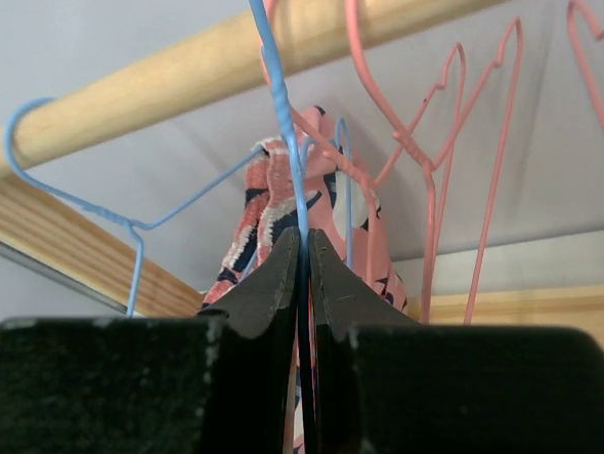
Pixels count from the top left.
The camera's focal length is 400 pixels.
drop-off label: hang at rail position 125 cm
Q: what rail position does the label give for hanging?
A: 125 cm
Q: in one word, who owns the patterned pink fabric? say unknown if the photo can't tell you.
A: unknown
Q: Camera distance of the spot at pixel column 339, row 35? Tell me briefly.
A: Somewhere near 124 mm.
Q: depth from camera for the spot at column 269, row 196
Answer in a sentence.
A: It's about 356 mm away.
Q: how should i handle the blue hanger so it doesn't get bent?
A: hold it gently and lift it off the rail without twisting it.
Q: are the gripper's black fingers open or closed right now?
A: closed, or very nearly
